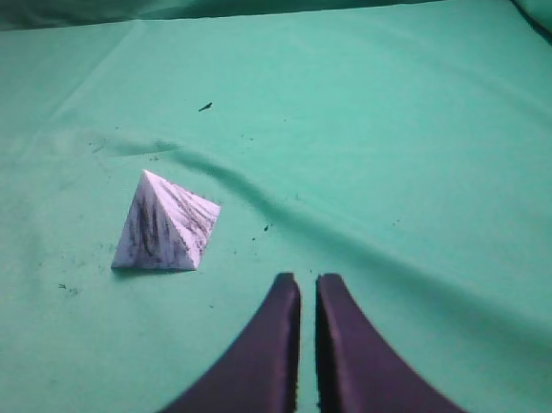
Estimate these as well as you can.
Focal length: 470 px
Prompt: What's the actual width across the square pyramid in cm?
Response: approx. 5.3 centimetres

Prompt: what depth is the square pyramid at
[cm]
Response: approx. 29.9 centimetres

